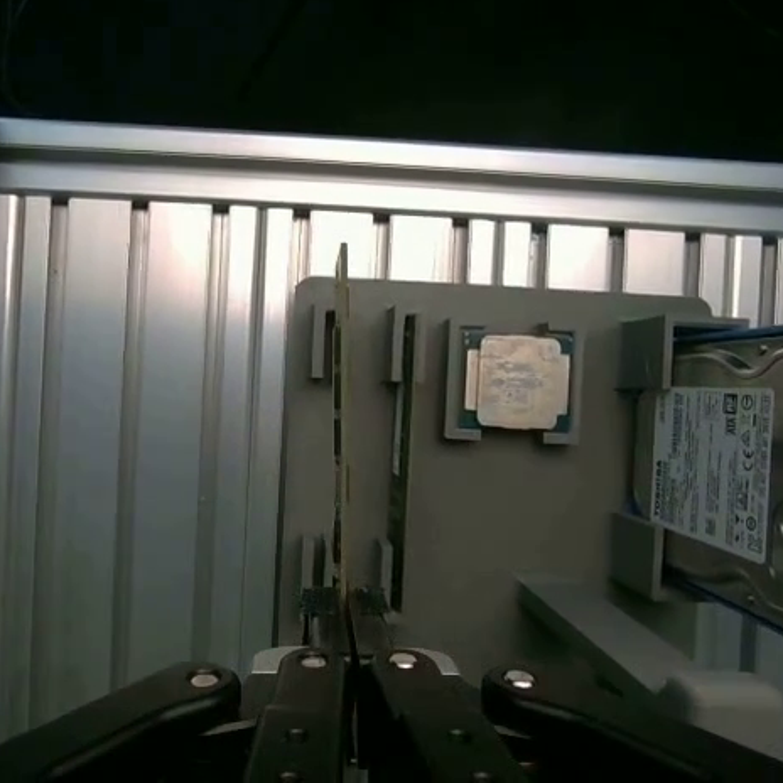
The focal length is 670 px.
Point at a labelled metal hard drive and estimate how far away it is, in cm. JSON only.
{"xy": [736, 469], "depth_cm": 24.6}
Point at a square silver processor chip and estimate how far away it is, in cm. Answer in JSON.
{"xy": [512, 383], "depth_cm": 31.1}
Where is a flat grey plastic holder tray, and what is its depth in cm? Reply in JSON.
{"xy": [508, 549], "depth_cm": 32.4}
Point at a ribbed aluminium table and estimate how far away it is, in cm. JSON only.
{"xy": [156, 448], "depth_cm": 32.7}
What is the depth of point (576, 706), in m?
0.092
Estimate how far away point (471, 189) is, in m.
0.334
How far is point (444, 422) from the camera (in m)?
0.314
